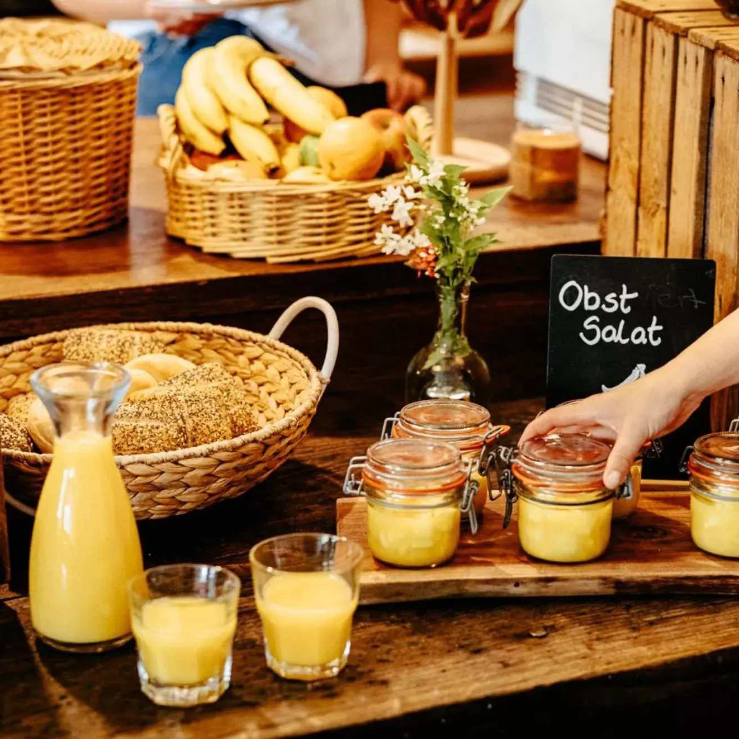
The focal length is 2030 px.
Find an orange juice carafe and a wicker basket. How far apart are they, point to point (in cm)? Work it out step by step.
Orange juice carafe: pixel (83, 514), depth ≈ 153.5 cm
Wicker basket: pixel (207, 462), depth ≈ 168.7 cm
Difference across the image ≈ 8.2 cm
Depth difference = 168.7 - 153.5 = 15.2 cm
Distance = √(difference across the image² + depth difference²) = √(8.2² + 15.2²) = 17.3 cm
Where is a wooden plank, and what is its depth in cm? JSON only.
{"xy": [671, 557], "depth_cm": 168.5}
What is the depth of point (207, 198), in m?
2.17
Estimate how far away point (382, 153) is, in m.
2.17
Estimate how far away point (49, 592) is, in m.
1.55
